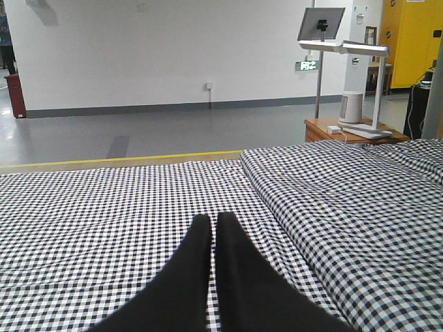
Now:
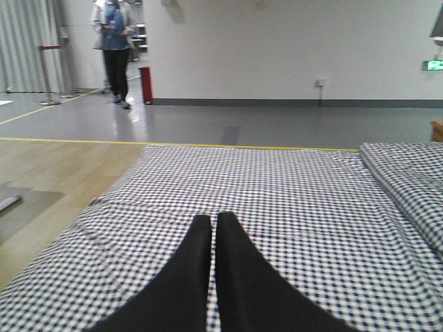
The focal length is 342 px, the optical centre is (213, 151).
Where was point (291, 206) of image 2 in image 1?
[168, 236]
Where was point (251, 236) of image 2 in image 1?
[115, 288]
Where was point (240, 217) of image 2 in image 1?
[105, 263]
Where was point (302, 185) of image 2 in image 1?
[182, 206]
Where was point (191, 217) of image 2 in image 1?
[39, 274]
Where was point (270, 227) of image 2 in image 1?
[140, 271]
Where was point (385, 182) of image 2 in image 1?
[264, 192]
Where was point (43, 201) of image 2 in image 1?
out of view
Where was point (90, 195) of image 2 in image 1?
out of view
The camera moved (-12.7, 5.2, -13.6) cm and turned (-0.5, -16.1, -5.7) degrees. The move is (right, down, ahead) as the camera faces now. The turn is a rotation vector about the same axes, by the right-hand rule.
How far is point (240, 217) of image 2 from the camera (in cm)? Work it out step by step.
In image 1: (105, 263)
Lens distortion: small
Without the rotation = (105, 263) rotated by (0.5, 16.1, 5.7) degrees = (195, 248)
Parallax in x = 195 - 240 = -45 px
Pixels from centre = 195 - 213 = -18 px
Depth = (focal length * move right - pixels from centre * move ahead) / parallax = (342 * (-12.7) - (-18) * (-13.6)) / (-45) = (-4343.4 - 244.8) / (-45) = -4588.2 / (-45) = 102.0 cm
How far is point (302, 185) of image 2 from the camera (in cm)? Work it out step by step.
In image 1: (182, 206)
Lens distortion: small
Without the rotation = (182, 206) rotated by (0.5, 16.1, 5.7) degrees = (274, 205)
Parallax in x = 274 - 302 = -28 px
Pixels from centre = 274 - 213 = 61 px
Depth = (focal length * move right - pixels from centre * move ahead) / parallax = (342 * (-12.7) - 61 * (-13.6)) / (-28) = (-4343.4 - (-829.6)) / (-28) = -3513.8 / (-28) = 125.5 cm
